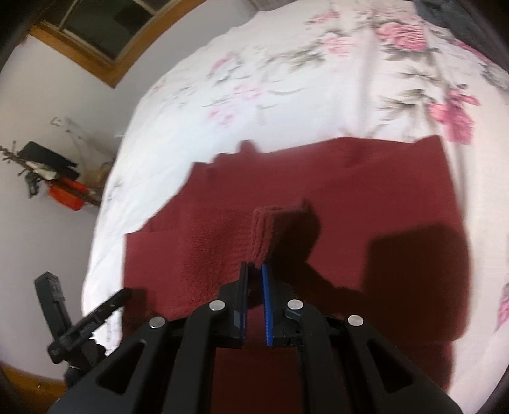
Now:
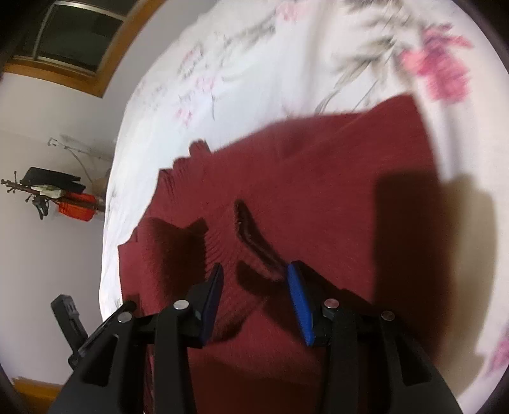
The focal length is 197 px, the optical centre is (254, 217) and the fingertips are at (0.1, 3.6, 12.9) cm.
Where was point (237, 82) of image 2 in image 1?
[287, 97]
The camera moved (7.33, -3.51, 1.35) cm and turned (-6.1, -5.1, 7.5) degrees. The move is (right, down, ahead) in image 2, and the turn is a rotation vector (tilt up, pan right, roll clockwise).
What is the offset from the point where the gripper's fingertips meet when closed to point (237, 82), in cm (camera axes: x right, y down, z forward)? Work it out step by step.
Same point in image 1: (287, 97)
Lens distortion: too large to triangulate
Depth ≈ 23.7 cm
Right of the camera ≈ -2.5 cm
Down from the camera ≈ -19.5 cm
From the fingertips = (right, down, depth) - fingertips = (-2.5, -19.5, 23.7) - (0.1, 3.6, 12.9) = (-2.6, -23.1, 10.8) cm
Between the fingers? no
